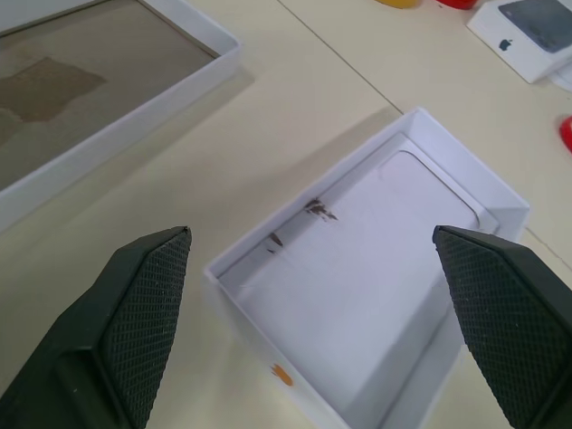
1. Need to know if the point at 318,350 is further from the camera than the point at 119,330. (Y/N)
Y
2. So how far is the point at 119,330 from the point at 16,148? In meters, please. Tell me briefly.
roughly 0.145 metres
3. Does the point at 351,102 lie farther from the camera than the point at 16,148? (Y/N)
Y
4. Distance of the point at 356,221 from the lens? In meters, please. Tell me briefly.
I'd estimate 0.207 metres.
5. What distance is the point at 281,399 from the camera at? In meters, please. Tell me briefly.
It's about 0.145 metres away.
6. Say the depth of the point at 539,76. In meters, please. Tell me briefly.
The depth is 0.385 metres.
